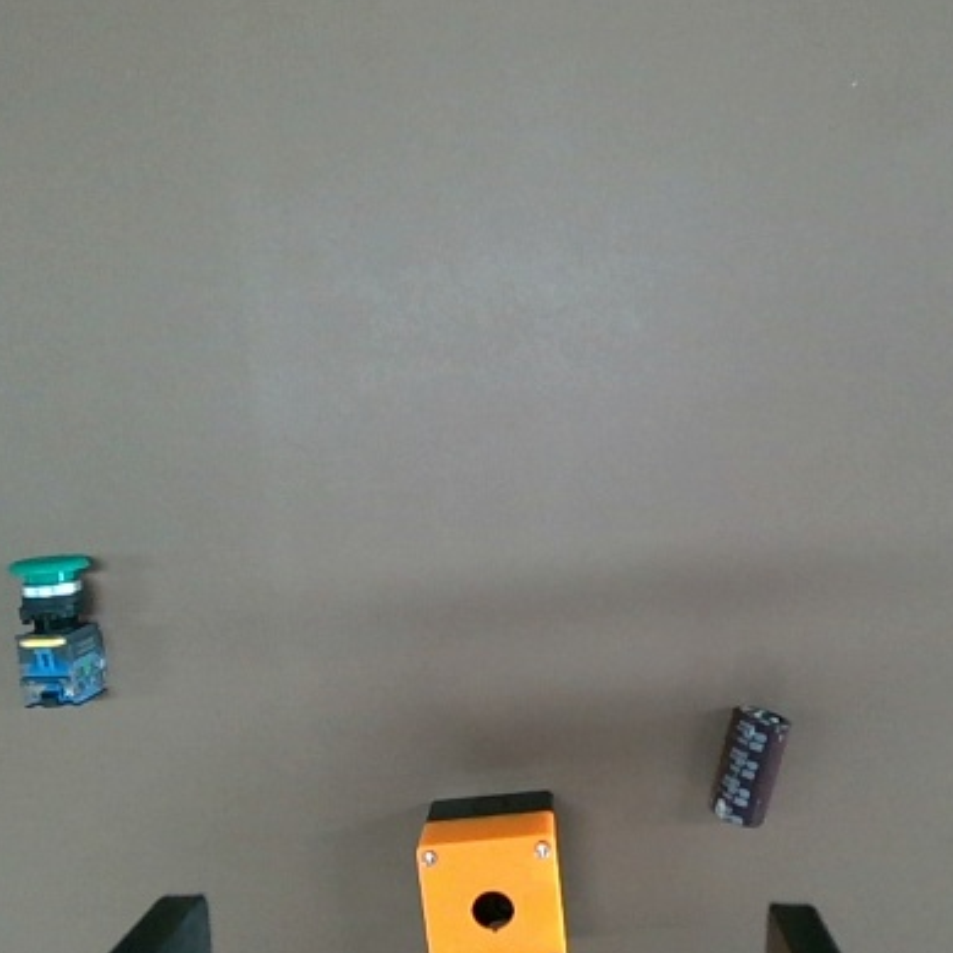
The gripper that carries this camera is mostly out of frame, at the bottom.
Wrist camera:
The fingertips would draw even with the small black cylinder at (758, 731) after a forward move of 13.9 inches.
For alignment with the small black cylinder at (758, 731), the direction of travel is right.
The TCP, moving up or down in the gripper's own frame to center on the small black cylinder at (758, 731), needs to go 2.5 inches down.
